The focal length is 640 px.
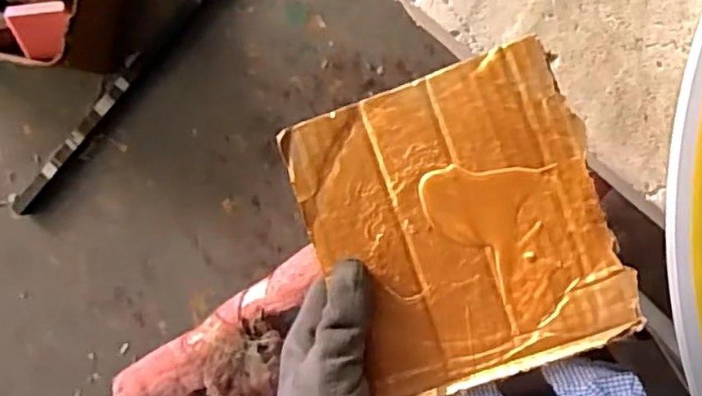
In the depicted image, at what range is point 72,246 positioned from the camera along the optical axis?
4.900 feet

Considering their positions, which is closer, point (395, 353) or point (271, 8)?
point (395, 353)

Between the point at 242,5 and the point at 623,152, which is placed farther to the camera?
the point at 242,5

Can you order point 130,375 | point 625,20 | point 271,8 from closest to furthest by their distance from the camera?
1. point 625,20
2. point 130,375
3. point 271,8

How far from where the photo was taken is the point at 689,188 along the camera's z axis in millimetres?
380

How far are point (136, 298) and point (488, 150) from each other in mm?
1309

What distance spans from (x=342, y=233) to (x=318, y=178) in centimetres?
3.3

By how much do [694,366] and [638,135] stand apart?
0.16 metres

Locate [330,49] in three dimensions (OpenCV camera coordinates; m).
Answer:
(-0.037, -0.310, 1.355)

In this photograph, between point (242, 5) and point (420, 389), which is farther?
point (242, 5)

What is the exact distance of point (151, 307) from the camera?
4.944 feet

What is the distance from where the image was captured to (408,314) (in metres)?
0.34

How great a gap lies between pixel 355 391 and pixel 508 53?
18.8 cm

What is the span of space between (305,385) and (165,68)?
3.983 ft

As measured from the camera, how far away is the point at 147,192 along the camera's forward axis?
144.9 centimetres

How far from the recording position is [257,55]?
1.38m

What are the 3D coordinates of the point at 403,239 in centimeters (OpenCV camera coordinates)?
(2.9, 2.2, 33.9)

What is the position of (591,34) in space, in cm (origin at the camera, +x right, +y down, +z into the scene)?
(16.2, -11.0, 41.0)

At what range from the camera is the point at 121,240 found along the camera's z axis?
1480 mm

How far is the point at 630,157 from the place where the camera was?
0.41m

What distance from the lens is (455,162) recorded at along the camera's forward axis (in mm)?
331

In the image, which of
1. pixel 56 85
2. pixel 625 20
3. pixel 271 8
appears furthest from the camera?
pixel 56 85

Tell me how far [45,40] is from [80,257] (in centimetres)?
46.4
